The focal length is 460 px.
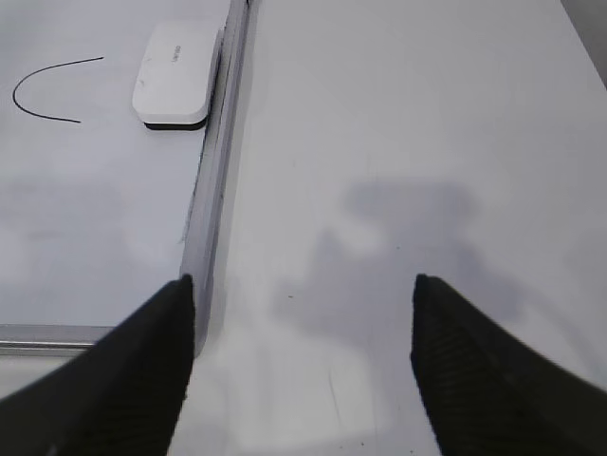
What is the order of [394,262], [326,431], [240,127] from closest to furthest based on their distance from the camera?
[326,431], [394,262], [240,127]

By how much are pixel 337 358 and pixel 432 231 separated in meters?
0.124

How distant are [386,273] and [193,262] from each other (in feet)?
0.462

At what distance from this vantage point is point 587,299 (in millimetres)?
326

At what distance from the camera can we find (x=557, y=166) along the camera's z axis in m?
0.393

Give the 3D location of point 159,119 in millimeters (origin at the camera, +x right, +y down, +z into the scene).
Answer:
(-121, -76, 387)

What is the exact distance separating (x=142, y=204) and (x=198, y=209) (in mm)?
42

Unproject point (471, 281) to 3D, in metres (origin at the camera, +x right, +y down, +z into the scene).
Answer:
(0.119, 0.051, 0.334)

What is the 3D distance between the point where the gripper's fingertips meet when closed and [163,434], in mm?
43

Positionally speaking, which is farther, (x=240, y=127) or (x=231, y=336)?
(x=240, y=127)

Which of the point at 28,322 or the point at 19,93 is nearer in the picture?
the point at 28,322

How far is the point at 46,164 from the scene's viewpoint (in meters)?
0.384

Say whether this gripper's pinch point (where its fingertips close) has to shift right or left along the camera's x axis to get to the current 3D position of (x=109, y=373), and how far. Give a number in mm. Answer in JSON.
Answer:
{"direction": "left", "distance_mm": 30}

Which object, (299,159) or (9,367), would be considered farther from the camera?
(299,159)

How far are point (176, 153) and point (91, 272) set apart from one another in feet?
0.389

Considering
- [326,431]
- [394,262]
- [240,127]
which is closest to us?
[326,431]

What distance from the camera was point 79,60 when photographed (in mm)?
459

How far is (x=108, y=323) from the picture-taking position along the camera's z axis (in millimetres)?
305

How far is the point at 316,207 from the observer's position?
371 millimetres

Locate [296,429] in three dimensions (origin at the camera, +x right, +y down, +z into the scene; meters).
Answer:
(-0.006, 0.131, 0.280)

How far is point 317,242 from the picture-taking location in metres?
0.353

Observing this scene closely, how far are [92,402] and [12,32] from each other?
54.2 centimetres

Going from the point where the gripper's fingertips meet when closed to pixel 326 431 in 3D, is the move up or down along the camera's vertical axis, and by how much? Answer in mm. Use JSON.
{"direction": "down", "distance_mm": 106}

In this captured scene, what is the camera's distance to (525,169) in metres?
0.392

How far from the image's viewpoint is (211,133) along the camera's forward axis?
404 mm

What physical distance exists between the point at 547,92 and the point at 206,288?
0.361 meters

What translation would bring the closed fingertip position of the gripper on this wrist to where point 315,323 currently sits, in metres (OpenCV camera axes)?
(0.008, 0.051, 0.196)
